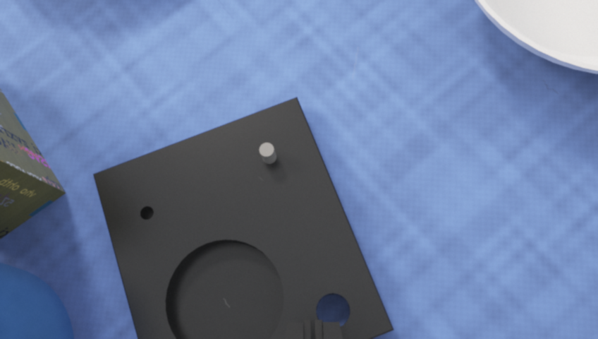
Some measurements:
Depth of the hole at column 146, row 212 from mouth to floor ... 4 millimetres
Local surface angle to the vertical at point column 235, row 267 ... 90 deg
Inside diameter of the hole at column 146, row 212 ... 5 millimetres
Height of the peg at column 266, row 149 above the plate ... 8 millimetres
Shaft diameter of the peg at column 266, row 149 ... 5 millimetres
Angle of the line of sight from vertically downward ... 17 deg
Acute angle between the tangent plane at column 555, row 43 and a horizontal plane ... 0 deg
